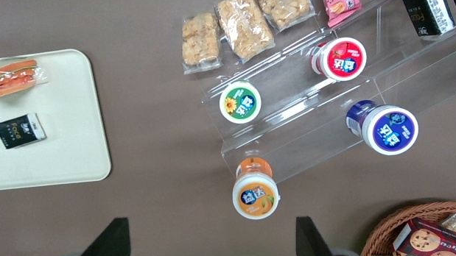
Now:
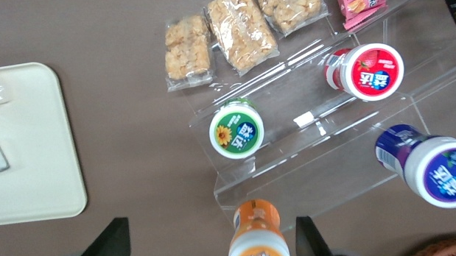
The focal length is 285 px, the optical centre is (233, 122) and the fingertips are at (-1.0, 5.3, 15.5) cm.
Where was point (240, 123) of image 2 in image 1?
[243, 96]
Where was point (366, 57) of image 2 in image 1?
[338, 47]
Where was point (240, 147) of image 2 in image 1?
[242, 114]
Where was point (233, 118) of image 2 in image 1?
[238, 92]
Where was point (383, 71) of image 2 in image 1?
[351, 58]
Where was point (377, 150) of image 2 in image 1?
[347, 119]
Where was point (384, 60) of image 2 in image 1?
[352, 50]
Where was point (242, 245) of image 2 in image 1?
[243, 182]
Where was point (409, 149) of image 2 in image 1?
[365, 115]
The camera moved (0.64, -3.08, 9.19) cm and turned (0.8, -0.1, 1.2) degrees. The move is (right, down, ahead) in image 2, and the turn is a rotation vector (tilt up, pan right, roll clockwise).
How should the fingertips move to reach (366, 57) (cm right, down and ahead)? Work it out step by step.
Match in image 1: (338, 47)
Lens distortion: small
Without the rotation = (338, 47) rotated by (-0.8, 0.1, -1.2) degrees = (337, 49)
Shift in x = 337 − 366 = -29 px
Pixels from centre = 337 − 233 = 104 px
Depth = (focal length × move right − pixels from centre × move ahead) ÷ shift = (285 × 0.64 − 104 × 9.19) ÷ (-29) = (182.4 − 955.76) ÷ (-29) = -773.36 ÷ (-29) = 26.7 cm
Right of the camera ≈ 12.6 cm
Down from the camera ≈ -6.2 cm
From the fingertips = (right, down, depth) − fingertips = (12.6, -6.2, 26.7) − (-1.0, 5.3, 15.5) = (13.6, -11.5, 11.2) cm
Between the fingers? no
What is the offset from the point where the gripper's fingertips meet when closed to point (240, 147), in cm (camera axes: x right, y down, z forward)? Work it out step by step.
Match in image 1: (242, 114)
Lens distortion: small
Without the rotation = (242, 114) rotated by (-0.8, 0.1, -1.2) degrees = (242, 118)
Shift in y = 118 − 147 = -29 px
Pixels from centre = 118 − 122 = -4 px
Depth = (focal length × move down − pixels from centre × move ahead) ÷ shift = (285 × (-3.08) − (-4) × 9.19) ÷ (-29) = (-877.8 − (-36.76)) ÷ (-29) = -841.04 ÷ (-29) = 29.0 cm
Right of the camera = (x − centre x) × depth ÷ focal length = (240 − 233) × 29.0 ÷ 285 = 0.7 cm
Down from the camera = (y − centre y) × depth ÷ focal length = (147 − 122) × 29.0 ÷ 285 = 2.5 cm
From the fingertips = (right, down, depth) − fingertips = (0.7, 2.5, 29.0) − (-1.0, 5.3, 15.5) = (1.7, -2.8, 13.5) cm
Between the fingers? no
